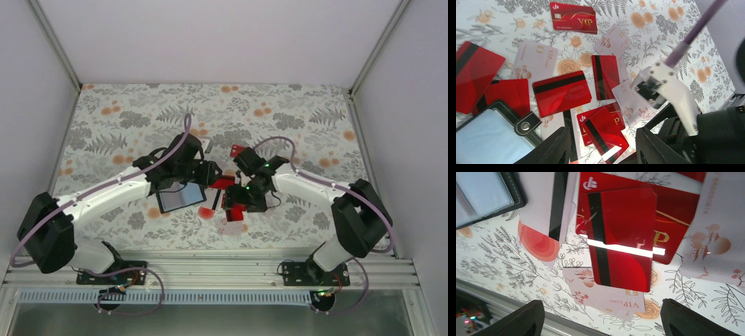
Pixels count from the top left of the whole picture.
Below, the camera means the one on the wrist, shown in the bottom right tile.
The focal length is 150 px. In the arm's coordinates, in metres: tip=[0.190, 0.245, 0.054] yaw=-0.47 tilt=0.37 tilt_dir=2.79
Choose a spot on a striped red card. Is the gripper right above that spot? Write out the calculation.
Striped red card: at (619, 240)
Where the gripper would land: (623, 270)
Error right in the picture ≈ -0.003 m
Error up in the picture ≈ 0.029 m
Picture right, in the arm's axes = (cos(yaw), sin(yaw)) = (cos(-0.47), sin(-0.47)) = (0.892, -0.453)
Picture up, in the arm's axes = (-sin(yaw), cos(yaw)) = (0.453, 0.892)
Move = error right × picture right + error up × picture up = -0.003 × (0.892, -0.453) + 0.029 × (0.453, 0.892) = (0.010, 0.027) m
Goal = tip + move = (0.190, 0.245) + (0.010, 0.027) = (0.200, 0.272) m
Distance to move = √(0.010² + 0.027²) = 0.029 m
Lined up (within 0.02 m)? 0.029 ≥ 0.02, so no
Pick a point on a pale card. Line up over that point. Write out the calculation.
Pale card: at (609, 302)
Where the gripper would land: (623, 270)
Error right in the picture ≈ -0.014 m
Error up in the picture ≈ -0.046 m
Picture right, in the arm's axes = (cos(yaw), sin(yaw)) = (cos(-0.47), sin(-0.47)) = (0.892, -0.453)
Picture up, in the arm's axes = (-sin(yaw), cos(yaw)) = (0.453, 0.892)
Move = error right × picture right + error up × picture up = -0.014 × (0.892, -0.453) + (-0.046) × (0.453, 0.892) = (-0.033, -0.035) m
Goal = tip + move = (0.190, 0.245) + (-0.033, -0.035) = (0.157, 0.210) m
Distance to move = √((-0.033)² + (-0.035)²) = 0.048 m
Already lined up (within 0.02 m)? 0.048 ≥ 0.02, so no
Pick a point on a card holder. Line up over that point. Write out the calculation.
Card holder: at (480, 192)
Where the gripper would land: (623, 270)
Error right in the picture ≈ -0.144 m
Error up in the picture ≈ 0.066 m
Picture right, in the arm's axes = (cos(yaw), sin(yaw)) = (cos(-0.47), sin(-0.47)) = (0.892, -0.453)
Picture up, in the arm's axes = (-sin(yaw), cos(yaw)) = (0.453, 0.892)
Move = error right × picture right + error up × picture up = -0.144 × (0.892, -0.453) + 0.066 × (0.453, 0.892) = (-0.099, 0.124) m
Goal = tip + move = (0.190, 0.245) + (-0.099, 0.124) = (0.091, 0.369) m
Distance to move = √((-0.099)² + 0.124²) = 0.159 m
Already lined up (within 0.02 m)? 0.159 ≥ 0.02, so no
